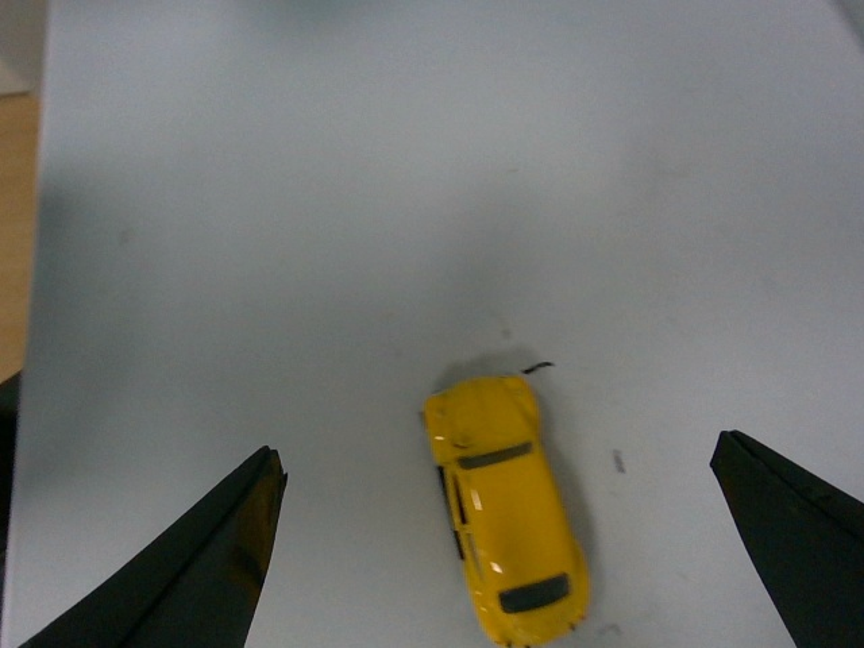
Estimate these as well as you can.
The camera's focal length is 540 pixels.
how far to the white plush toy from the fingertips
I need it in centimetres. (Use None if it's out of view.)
None
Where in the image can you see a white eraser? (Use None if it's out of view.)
None
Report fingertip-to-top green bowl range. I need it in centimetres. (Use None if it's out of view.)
None
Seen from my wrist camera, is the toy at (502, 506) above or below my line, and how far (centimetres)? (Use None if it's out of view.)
down: 8.1 centimetres
